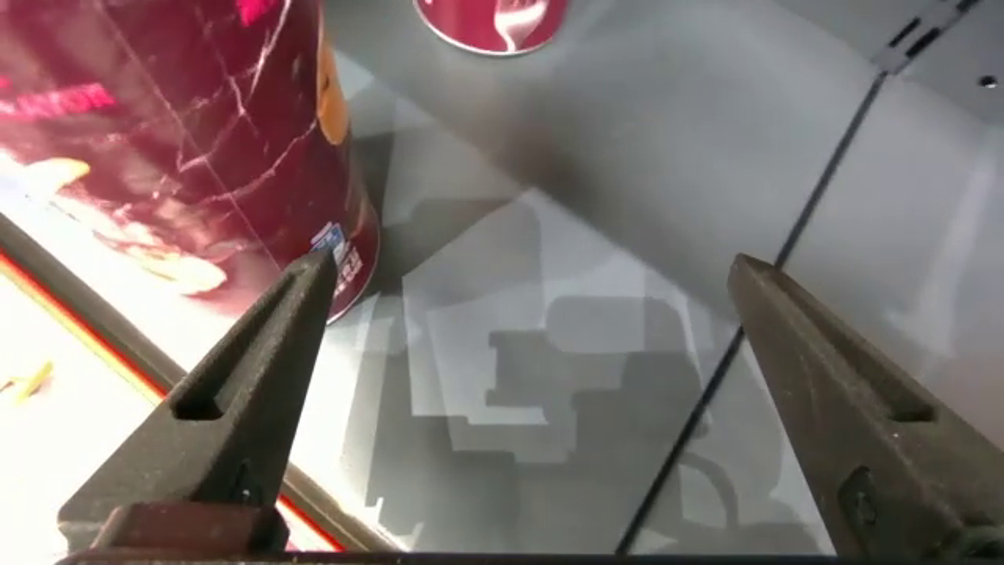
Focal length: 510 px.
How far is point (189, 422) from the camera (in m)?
0.073
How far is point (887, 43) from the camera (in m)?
0.239
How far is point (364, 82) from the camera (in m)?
0.218
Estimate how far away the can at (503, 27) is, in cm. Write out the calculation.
True size ≈ 5.5 cm
Edge pixels: (430, 27), (557, 27)
Size in pixels = 557 − 430 = 127 px
Distance = focal length × true size ÷ size in pixels = 510 × 5.5 ÷ 127 = 22.1 cm
